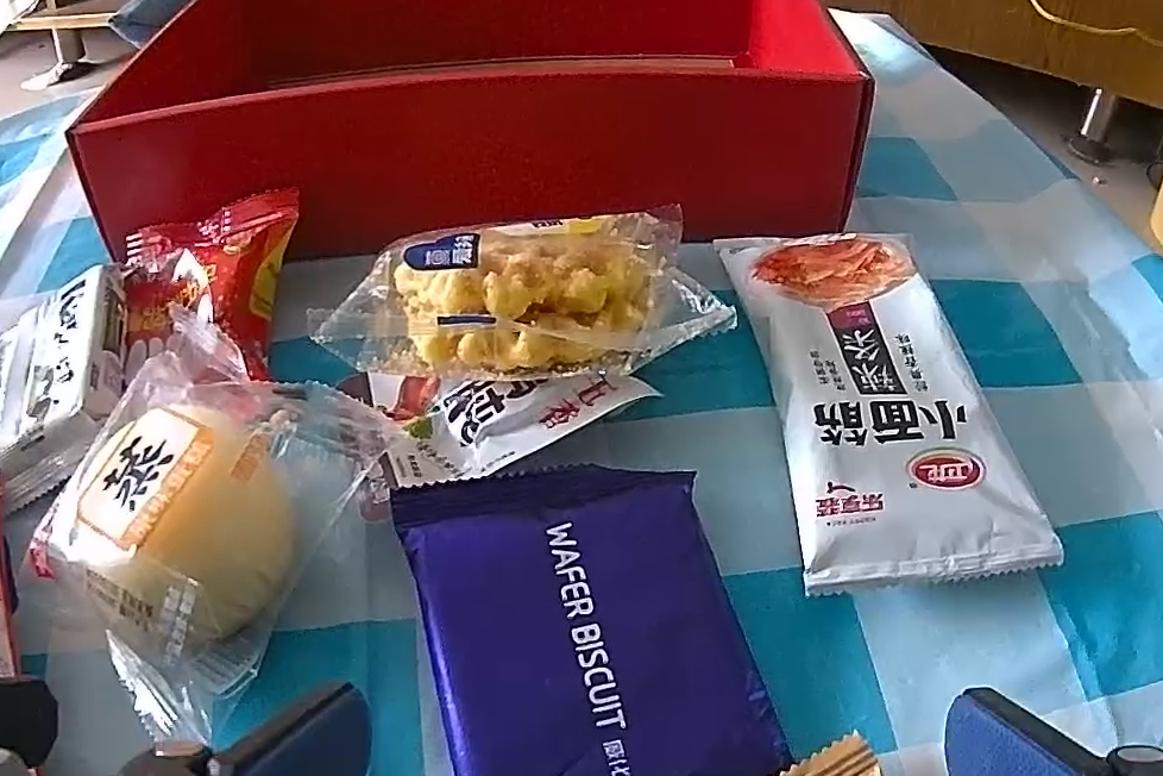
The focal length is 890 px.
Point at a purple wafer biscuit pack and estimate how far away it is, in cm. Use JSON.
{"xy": [584, 674], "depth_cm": 19.4}
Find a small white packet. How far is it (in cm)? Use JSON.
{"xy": [520, 410], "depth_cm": 23.2}
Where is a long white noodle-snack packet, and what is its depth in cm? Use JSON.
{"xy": [900, 423], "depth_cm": 23.1}
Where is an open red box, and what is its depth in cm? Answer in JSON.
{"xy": [472, 162], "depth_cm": 27.3}
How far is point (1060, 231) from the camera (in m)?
0.330
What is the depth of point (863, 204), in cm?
33.2
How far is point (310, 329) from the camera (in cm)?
27.3
